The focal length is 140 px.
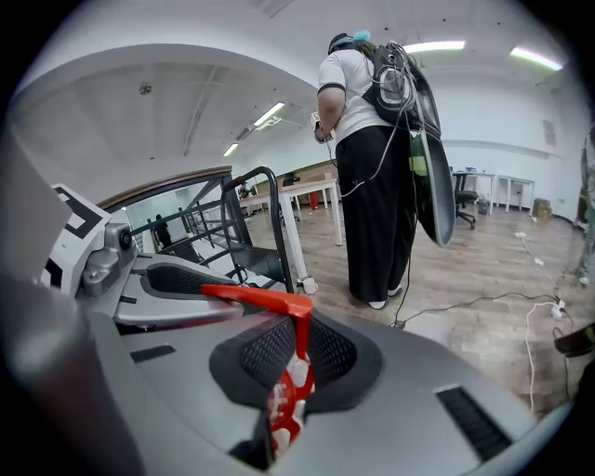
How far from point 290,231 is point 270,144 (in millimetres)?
5599

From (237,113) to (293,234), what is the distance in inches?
179.95

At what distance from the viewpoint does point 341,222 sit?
243.7 centimetres

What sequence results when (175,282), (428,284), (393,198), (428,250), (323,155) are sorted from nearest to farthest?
(175,282) < (393,198) < (428,284) < (428,250) < (323,155)

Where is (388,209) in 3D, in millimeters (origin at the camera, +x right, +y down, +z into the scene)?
(362, -121, 518)

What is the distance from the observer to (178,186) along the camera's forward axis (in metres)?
0.67

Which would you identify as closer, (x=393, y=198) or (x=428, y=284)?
(x=393, y=198)

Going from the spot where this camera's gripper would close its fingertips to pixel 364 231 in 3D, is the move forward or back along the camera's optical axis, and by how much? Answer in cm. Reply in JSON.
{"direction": "forward", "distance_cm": 47.7}

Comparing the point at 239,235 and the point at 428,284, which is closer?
the point at 428,284

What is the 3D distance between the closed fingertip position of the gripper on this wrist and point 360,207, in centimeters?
54.5

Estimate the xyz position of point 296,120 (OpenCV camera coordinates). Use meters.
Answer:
(-0.154, -3.992, 3.884)

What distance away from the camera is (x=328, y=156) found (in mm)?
3905

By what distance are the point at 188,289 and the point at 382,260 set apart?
2.306 ft

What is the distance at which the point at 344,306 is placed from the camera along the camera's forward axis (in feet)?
2.67

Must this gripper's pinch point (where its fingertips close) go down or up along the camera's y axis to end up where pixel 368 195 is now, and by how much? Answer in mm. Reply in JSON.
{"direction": "up", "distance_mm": 226}

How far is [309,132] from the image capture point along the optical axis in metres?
3.87

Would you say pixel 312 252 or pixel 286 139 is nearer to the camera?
pixel 312 252

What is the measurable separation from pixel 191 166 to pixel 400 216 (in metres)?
6.86

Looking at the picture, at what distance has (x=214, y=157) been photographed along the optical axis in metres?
4.97

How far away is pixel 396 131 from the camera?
15.23 inches

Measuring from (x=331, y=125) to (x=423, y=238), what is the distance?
157.9 cm

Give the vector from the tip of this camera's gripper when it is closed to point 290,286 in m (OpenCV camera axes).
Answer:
(-0.032, 0.130, 0.410)

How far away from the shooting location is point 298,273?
1.12m

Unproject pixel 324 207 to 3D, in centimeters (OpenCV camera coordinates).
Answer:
(74.7, -95.6, 421.1)

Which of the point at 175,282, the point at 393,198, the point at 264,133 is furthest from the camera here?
the point at 264,133

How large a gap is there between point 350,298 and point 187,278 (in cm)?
93.7

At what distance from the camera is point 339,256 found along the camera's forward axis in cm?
141.0
